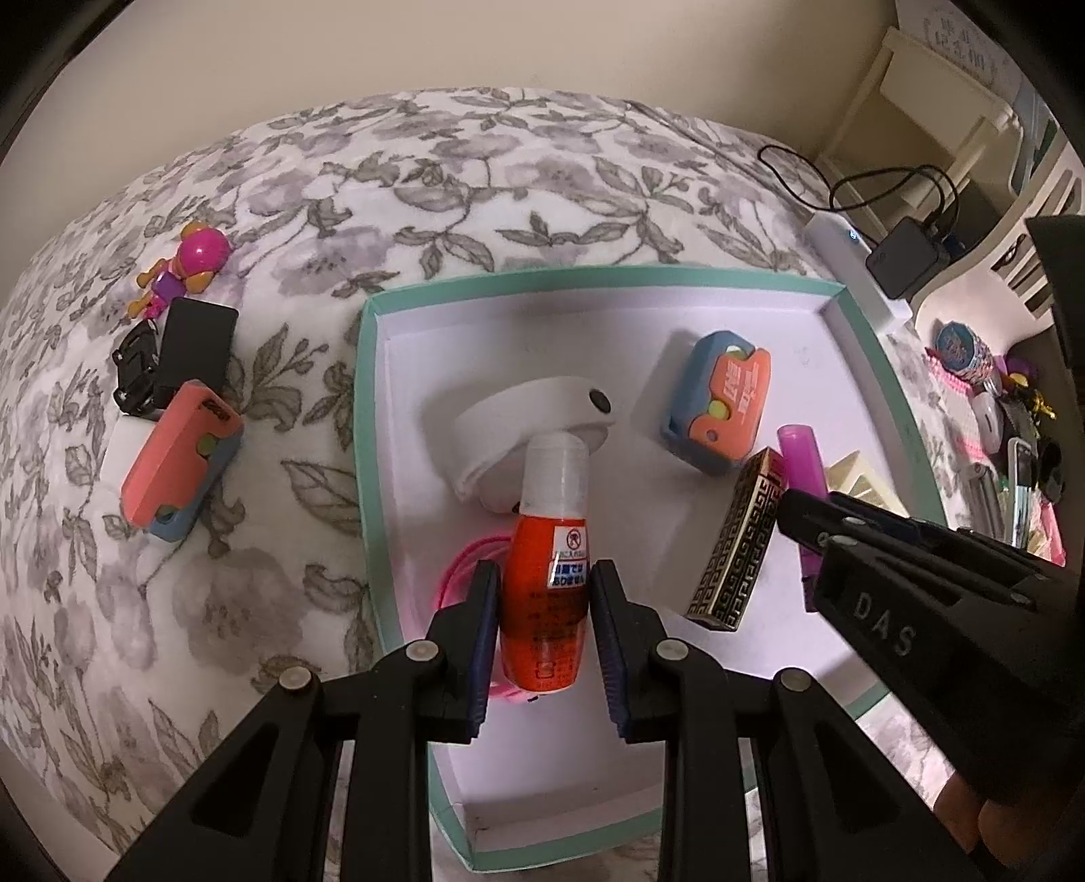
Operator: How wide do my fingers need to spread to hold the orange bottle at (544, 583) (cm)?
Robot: ~2.3 centimeters
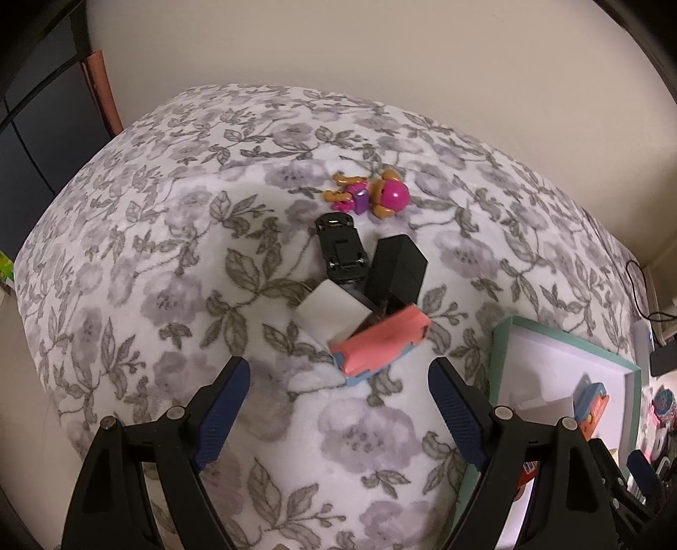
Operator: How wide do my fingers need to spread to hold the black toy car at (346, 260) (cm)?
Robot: ~3.4 centimeters
